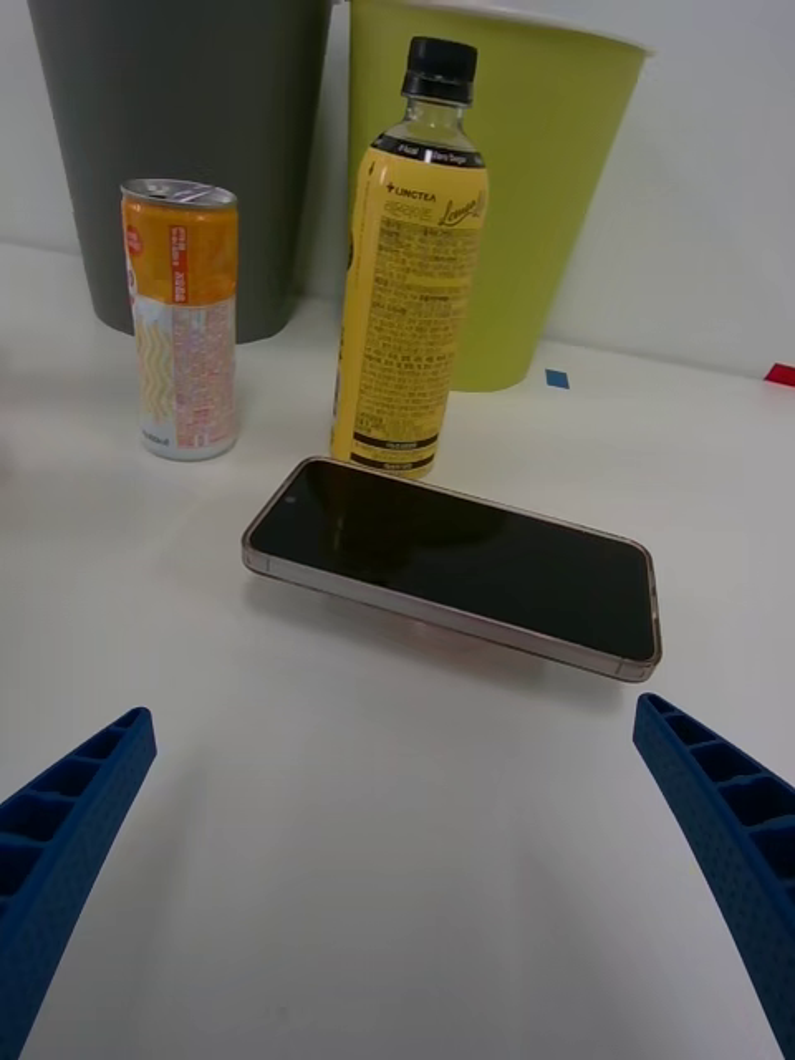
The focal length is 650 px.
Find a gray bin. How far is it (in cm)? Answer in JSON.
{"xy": [184, 101], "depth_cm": 39.3}
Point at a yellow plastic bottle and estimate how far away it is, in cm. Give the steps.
Position in the image: (411, 274)
Edges: (351, 249), (475, 265)
Apparent span = √((475 - 351)² + (265 - 249)²) = 125 px
Physical span ≈ 6.0 cm
Depth = focal length × physical span / apparent span = 650 × 6.0 / 125 = 31.2 cm
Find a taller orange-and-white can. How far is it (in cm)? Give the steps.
Position in the image: (181, 315)
Edges: (179, 181), (179, 461)
Apparent span = 461 - 181 = 280 px
Physical span ≈ 13.9 cm
Depth = focal length × physical span / apparent span = 650 × 13.9 / 280 = 32.3 cm
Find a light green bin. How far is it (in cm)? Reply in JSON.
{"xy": [532, 184], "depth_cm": 41.6}
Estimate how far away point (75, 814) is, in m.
0.107
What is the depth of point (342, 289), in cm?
61.9
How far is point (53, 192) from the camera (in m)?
0.590
